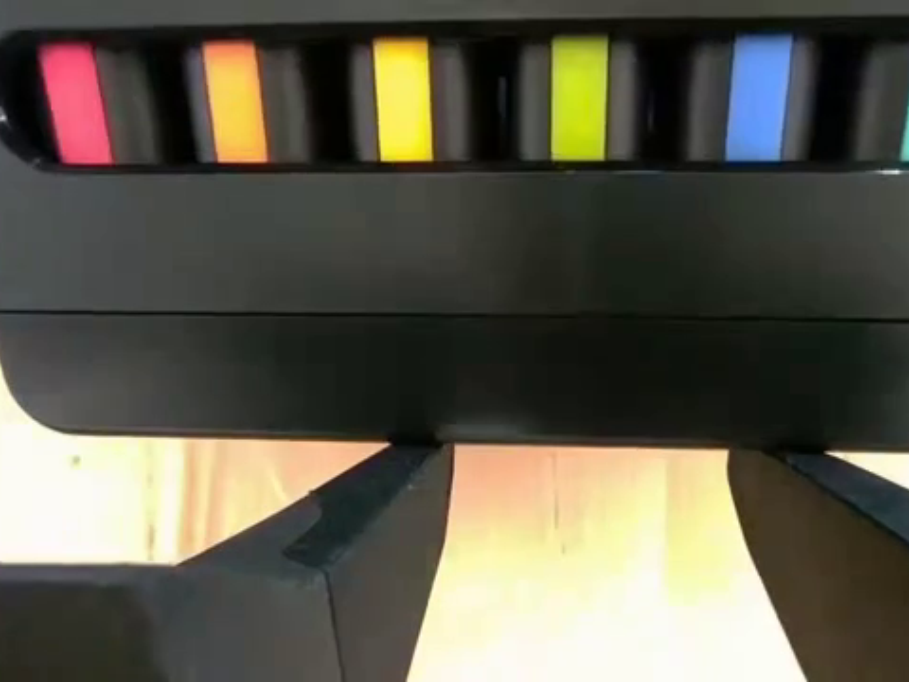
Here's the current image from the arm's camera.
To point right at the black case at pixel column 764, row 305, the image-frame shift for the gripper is up.
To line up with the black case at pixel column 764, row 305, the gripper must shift right.
